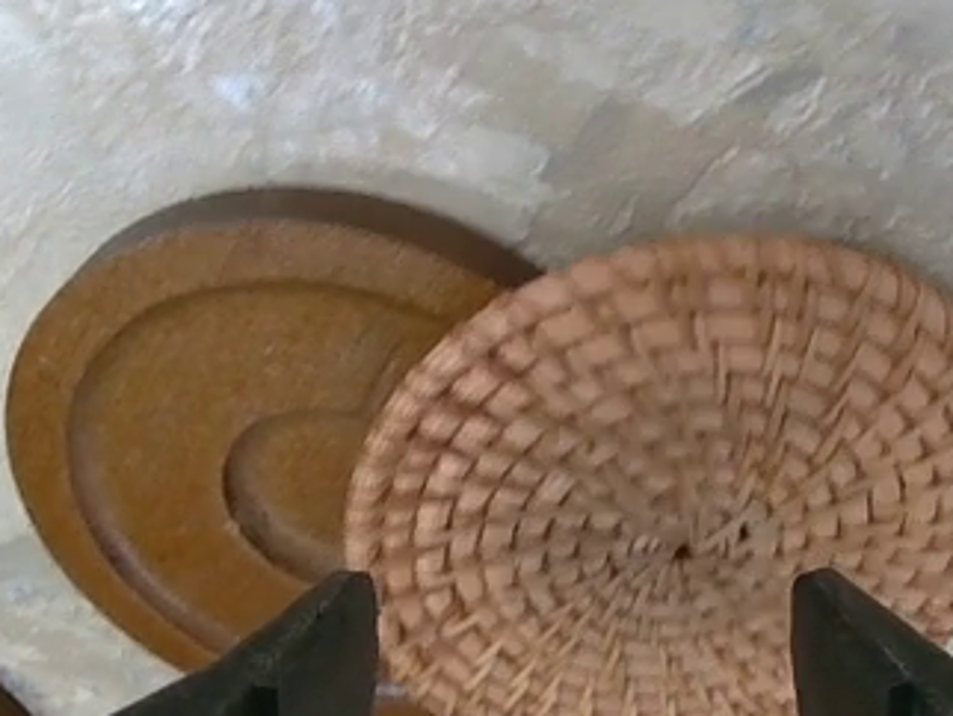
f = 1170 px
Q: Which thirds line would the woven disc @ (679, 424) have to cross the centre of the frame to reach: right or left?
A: Left.
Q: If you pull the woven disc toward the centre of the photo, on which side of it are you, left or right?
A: Left.
